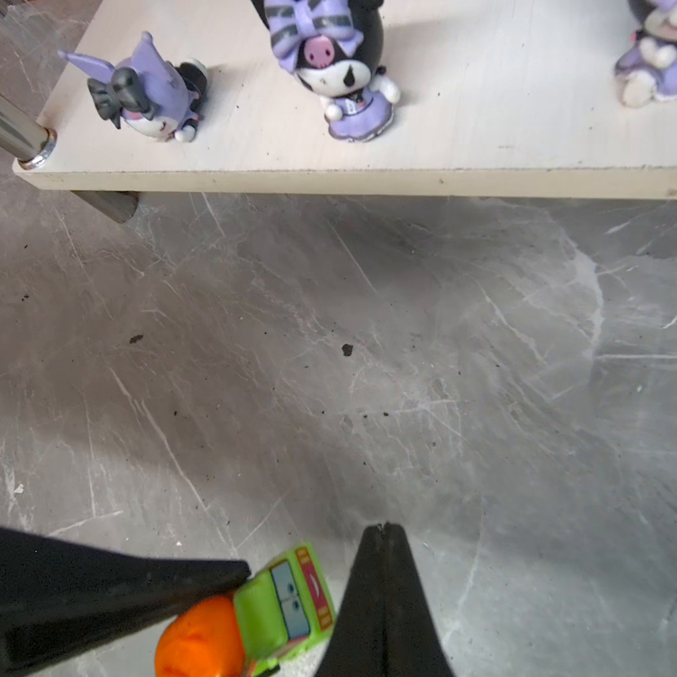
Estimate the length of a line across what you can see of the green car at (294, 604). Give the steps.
Actual span ≈ 2.9 cm
Opposite edges: (239, 626), (328, 592)
Apparent span = √((328 - 239)² + (626 - 592)²) = 95 px
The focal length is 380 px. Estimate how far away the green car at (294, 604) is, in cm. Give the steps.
Depth = focal length × actual span / apparent span = 380 × 2.9 / 95 = 11.6 cm
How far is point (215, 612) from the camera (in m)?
0.12
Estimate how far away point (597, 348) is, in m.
0.18
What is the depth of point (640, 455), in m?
0.16
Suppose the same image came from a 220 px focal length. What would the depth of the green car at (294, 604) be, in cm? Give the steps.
Depth = focal length × actual span / apparent span = 220 × 2.9 / 95 = 6.7 cm
